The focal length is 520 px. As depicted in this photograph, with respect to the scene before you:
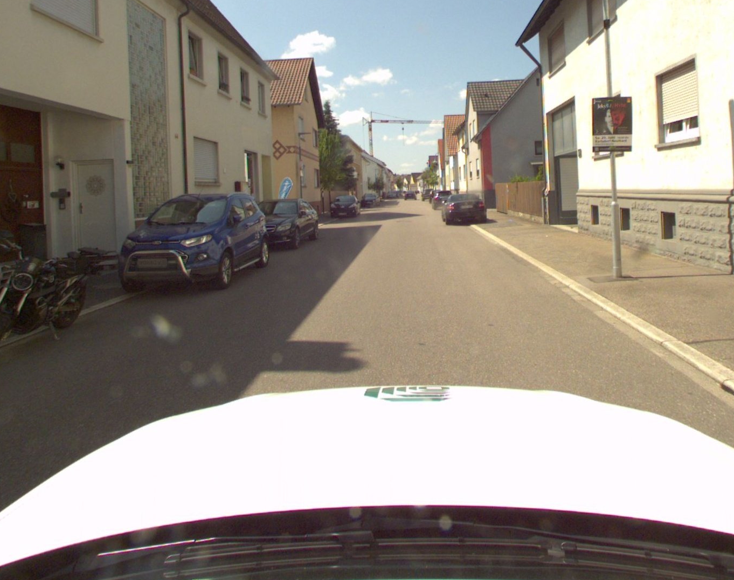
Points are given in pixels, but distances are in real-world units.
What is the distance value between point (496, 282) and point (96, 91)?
8793 mm

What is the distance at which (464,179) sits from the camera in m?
45.1

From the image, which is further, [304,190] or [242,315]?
[304,190]

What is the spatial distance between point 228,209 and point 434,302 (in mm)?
4601

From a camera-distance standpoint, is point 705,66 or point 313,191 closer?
point 705,66

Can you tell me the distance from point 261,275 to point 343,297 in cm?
326

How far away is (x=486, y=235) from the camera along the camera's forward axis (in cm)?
1671

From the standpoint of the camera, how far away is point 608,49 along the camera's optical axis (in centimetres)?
737

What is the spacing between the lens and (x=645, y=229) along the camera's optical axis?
34.0 ft

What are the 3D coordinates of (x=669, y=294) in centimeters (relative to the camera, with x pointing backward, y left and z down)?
(-659, -388, 5)

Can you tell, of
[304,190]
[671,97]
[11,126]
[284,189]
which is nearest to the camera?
[671,97]

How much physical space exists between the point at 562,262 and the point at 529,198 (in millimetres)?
12653

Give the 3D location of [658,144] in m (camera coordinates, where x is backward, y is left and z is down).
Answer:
(-9.38, -5.62, -2.71)

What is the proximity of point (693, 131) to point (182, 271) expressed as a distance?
29.3ft

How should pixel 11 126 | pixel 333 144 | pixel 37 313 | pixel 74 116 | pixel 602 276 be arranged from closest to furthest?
pixel 37 313 < pixel 602 276 < pixel 11 126 < pixel 74 116 < pixel 333 144

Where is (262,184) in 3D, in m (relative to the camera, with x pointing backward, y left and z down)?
(-22.20, 4.42, -4.48)

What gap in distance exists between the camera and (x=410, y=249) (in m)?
13.5

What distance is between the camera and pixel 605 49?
24.0 feet

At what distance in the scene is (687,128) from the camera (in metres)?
8.68

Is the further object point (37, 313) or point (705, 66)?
point (705, 66)

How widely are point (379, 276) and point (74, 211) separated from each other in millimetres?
7468

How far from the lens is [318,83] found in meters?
33.9

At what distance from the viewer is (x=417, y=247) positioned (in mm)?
13909
